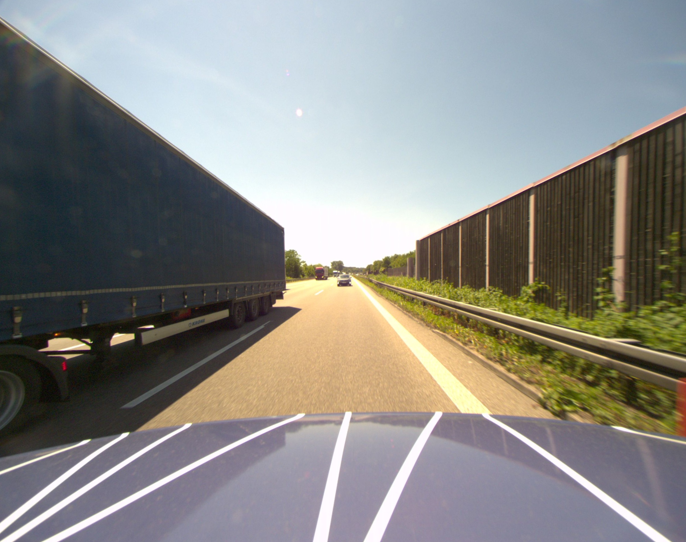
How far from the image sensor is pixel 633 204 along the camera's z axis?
3.87 meters

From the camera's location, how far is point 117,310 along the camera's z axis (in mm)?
3830

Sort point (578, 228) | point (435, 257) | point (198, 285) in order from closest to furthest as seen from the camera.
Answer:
point (578, 228), point (198, 285), point (435, 257)

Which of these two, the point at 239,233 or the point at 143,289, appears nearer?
the point at 143,289

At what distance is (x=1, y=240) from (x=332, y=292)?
843 inches

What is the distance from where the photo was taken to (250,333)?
7.88 metres

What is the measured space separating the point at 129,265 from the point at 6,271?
4.76ft

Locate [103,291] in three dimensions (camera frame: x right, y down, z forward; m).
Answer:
(-3.21, 0.28, 3.64)

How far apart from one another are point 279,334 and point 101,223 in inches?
190

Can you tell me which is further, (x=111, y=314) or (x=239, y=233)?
(x=239, y=233)

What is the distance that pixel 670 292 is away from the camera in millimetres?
3330

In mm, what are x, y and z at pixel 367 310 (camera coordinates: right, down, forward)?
(1059, 1775, 11674)

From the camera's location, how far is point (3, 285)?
2597 millimetres

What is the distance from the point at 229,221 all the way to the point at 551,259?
781 cm

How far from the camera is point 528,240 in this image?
6.14 m

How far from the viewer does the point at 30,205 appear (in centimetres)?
288

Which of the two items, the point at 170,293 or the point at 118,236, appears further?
the point at 170,293

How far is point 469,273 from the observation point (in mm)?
9232

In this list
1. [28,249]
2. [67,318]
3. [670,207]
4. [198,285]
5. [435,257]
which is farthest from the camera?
[435,257]

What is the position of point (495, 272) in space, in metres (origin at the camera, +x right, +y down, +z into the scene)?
(4.40, 0.06, 7.61)

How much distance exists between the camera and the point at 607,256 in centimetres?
421

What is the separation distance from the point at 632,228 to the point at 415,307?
7.96 meters

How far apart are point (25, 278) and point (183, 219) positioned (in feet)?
9.46
